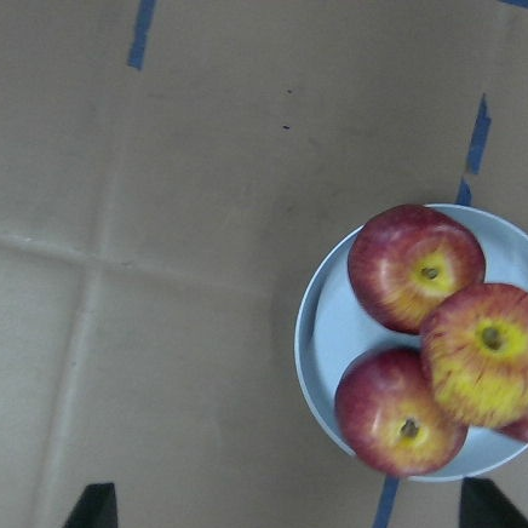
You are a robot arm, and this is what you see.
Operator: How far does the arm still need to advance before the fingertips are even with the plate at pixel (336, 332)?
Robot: Roughly 22.2 cm ahead of the tips.
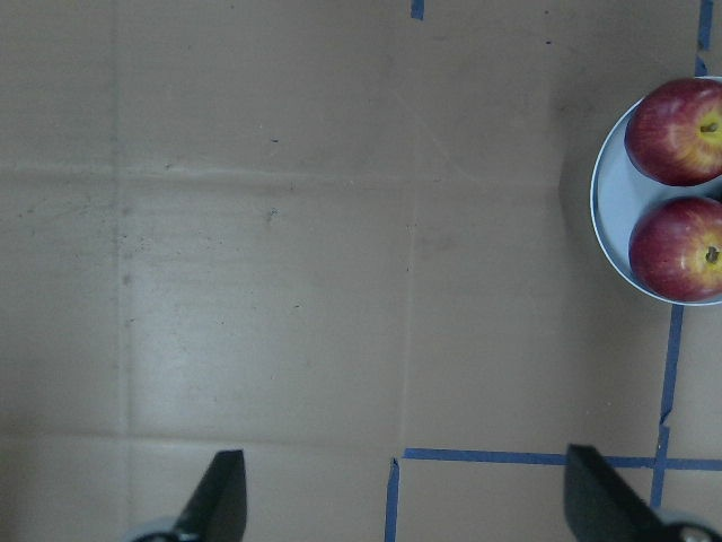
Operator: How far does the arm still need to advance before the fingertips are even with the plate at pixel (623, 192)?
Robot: Roughly 28.6 cm ahead of the tips.
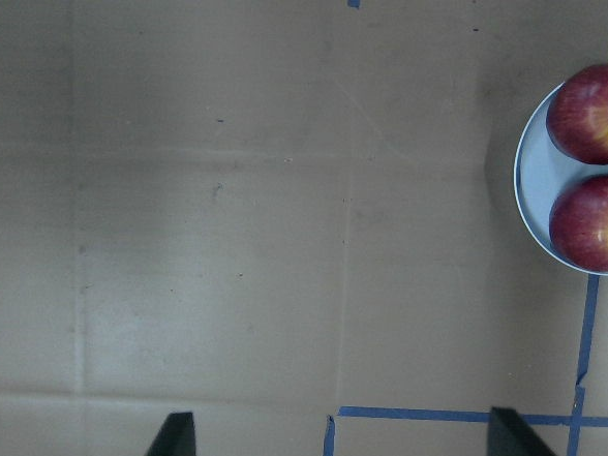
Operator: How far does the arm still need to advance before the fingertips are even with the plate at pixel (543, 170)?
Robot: Roughly 28.1 cm ahead of the tips.
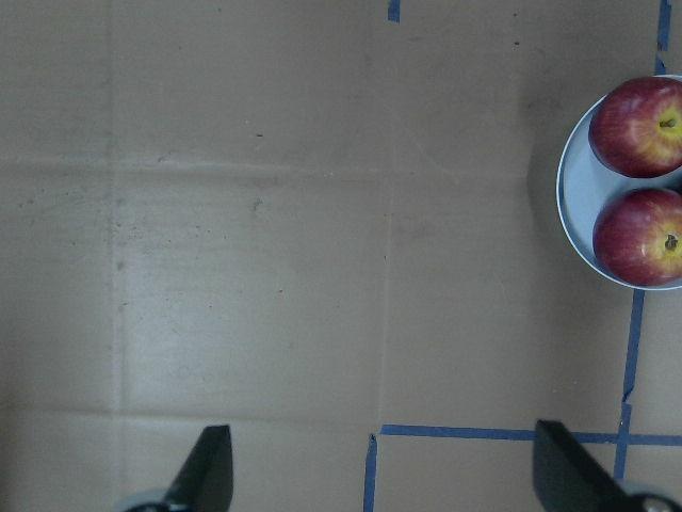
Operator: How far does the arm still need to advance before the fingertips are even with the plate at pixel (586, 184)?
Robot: Roughly 28.8 cm ahead of the tips.
